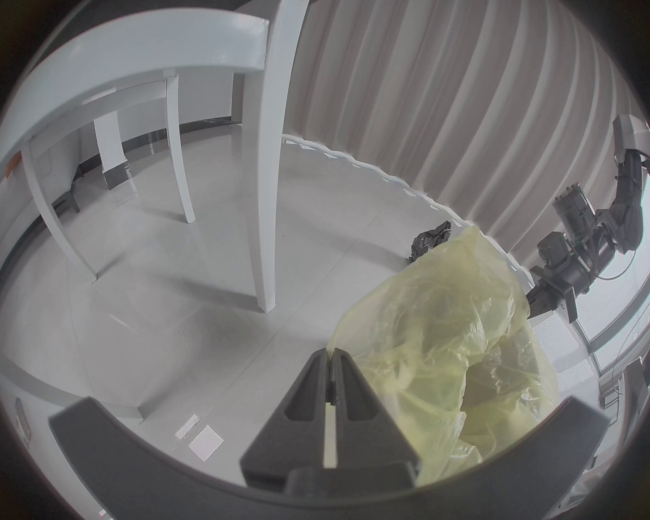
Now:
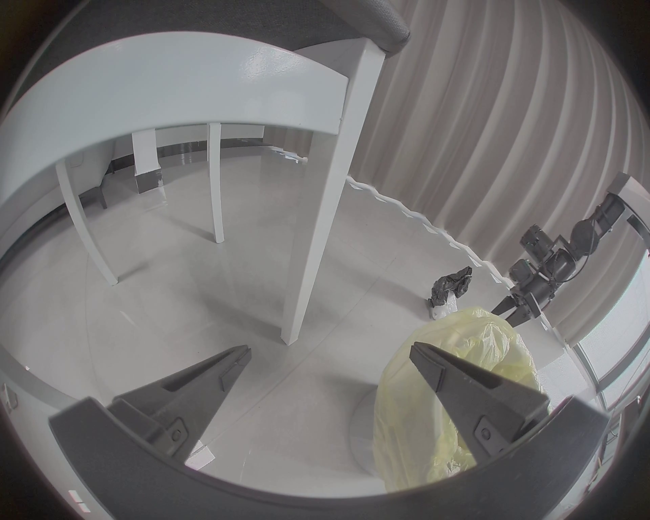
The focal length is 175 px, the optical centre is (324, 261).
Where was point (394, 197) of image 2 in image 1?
[371, 163]
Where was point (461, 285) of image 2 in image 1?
[440, 240]
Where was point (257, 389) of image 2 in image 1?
[239, 360]
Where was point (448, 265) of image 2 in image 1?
[427, 223]
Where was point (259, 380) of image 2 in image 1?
[240, 350]
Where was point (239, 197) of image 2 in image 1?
[209, 177]
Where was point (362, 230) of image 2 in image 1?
[338, 195]
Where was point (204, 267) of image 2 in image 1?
[178, 248]
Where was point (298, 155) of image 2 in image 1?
hidden
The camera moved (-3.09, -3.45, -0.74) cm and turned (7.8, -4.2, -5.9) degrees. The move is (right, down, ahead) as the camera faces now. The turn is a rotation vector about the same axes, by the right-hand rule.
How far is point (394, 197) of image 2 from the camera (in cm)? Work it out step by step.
Same point in image 1: (371, 163)
Lens distortion: too large to triangulate
Depth ≈ 117.6 cm
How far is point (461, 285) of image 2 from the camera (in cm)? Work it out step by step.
Same point in image 1: (440, 240)
Lens distortion: too large to triangulate
Depth ≈ 40.5 cm
